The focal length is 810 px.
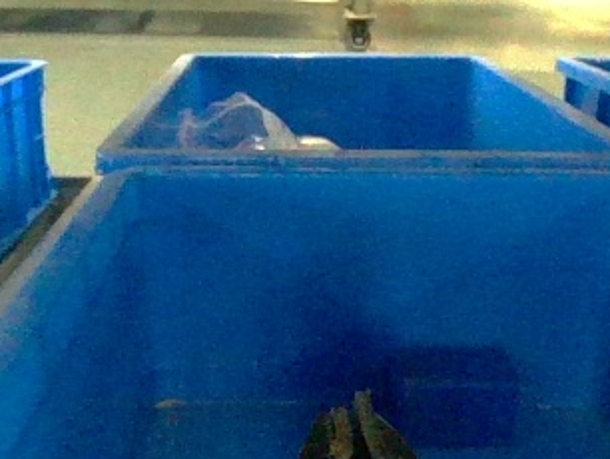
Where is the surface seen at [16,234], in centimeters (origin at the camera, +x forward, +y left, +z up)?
(81.1, 29.4, -0.5)

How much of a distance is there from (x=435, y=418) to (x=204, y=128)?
1.261 feet

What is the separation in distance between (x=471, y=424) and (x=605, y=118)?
451 millimetres

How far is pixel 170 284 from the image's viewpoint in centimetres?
49.0

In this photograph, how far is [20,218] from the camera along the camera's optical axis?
2.735 feet

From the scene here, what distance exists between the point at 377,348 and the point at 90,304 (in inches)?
8.14

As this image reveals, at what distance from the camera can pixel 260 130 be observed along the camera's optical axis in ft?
2.306

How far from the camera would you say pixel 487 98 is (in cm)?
84.5

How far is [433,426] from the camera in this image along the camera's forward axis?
0.467 meters

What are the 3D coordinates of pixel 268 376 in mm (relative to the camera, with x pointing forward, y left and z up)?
(510, 24, -94)

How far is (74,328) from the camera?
33.6 centimetres

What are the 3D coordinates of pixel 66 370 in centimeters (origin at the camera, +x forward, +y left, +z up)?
(31.9, 9.6, -5.7)

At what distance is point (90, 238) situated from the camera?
1.206 feet

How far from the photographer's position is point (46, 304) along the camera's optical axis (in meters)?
0.299

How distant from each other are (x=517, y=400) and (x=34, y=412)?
0.938 feet

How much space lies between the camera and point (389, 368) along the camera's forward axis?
1.621 ft

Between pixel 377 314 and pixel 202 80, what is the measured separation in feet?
1.655

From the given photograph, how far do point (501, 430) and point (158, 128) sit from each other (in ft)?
1.128
